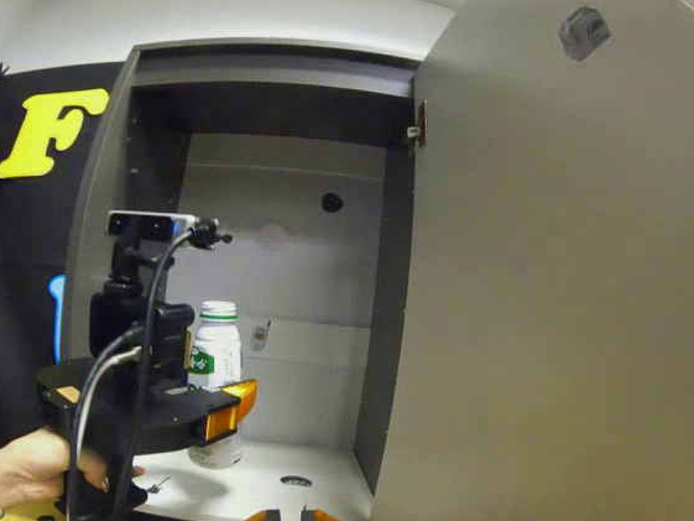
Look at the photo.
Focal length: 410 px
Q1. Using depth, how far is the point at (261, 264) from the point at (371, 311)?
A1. about 19.1 cm

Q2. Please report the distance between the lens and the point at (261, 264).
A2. about 60.7 cm

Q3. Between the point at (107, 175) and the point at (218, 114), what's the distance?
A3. about 24.2 cm

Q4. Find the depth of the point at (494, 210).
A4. about 25.1 cm

